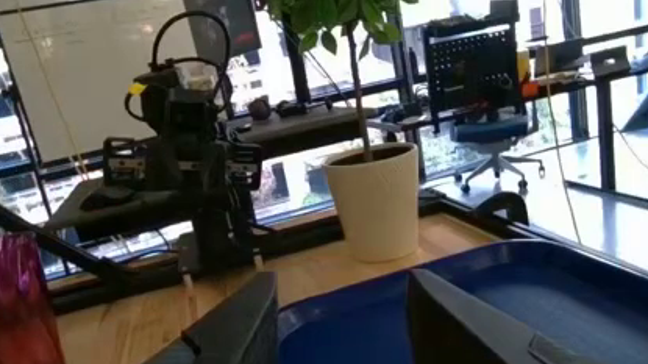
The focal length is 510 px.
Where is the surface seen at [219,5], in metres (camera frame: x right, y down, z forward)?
(-0.272, -0.456, 1.316)

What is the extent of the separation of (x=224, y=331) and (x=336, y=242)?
72.6 cm

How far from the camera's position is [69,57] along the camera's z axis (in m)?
3.059

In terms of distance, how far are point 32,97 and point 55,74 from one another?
203 mm

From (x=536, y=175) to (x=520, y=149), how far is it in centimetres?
22.9

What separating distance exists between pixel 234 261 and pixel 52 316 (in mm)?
273

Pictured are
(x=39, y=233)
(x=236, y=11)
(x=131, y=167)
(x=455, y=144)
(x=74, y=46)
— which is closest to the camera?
(x=131, y=167)

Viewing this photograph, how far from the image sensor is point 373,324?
0.531 meters

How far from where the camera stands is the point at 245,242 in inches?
30.13

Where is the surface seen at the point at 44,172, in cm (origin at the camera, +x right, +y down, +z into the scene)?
(-179.6, -6.1, 315.8)

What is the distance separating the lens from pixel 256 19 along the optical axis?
46.25 inches

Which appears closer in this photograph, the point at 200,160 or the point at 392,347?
the point at 392,347

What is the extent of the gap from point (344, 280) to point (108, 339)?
0.993 feet

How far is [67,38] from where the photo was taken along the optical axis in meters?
3.042

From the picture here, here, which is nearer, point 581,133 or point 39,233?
point 39,233

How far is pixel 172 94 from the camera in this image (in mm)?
619

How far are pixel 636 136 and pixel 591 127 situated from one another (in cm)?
75.9

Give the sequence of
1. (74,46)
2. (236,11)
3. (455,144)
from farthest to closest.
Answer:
(455,144), (74,46), (236,11)

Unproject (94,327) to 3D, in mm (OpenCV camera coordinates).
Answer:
(-303, 192, 645)

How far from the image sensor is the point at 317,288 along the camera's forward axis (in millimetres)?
643

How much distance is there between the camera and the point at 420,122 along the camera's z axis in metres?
2.454

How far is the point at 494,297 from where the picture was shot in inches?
21.09

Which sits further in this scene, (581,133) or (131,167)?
(581,133)
